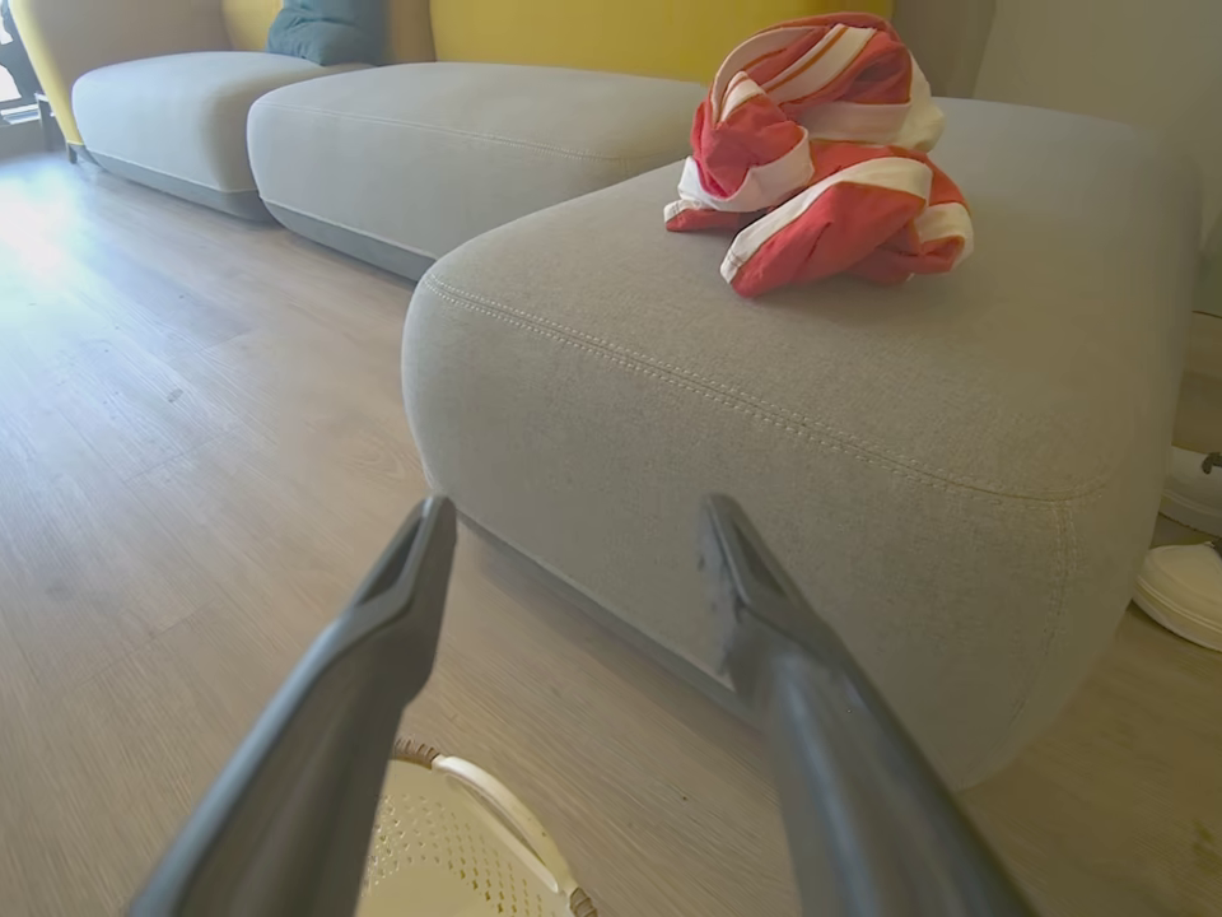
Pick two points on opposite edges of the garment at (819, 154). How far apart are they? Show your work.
Physical span ≈ 18.4 cm
Edge pixels: (681, 178), (939, 135)
Span in pixels = √((939 − 681)² + (178 − 135)²) = 262 px
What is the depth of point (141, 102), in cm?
165.2
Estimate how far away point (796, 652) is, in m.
0.073
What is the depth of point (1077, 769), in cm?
53.1
